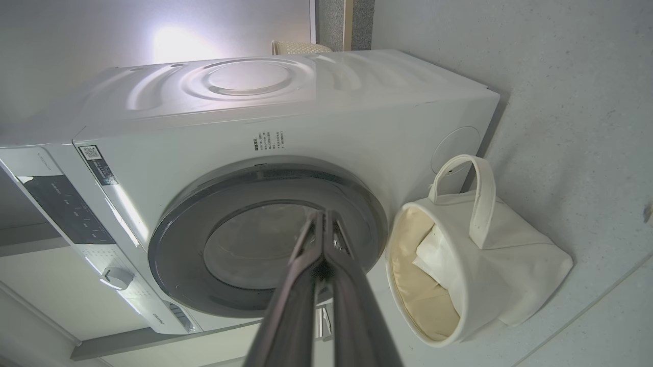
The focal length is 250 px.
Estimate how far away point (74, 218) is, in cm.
41.1
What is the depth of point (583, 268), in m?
0.379
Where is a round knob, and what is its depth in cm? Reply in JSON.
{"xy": [116, 277], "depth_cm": 52.6}
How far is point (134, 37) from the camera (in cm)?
97.8
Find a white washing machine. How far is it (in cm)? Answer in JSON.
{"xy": [177, 167], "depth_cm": 39.0}
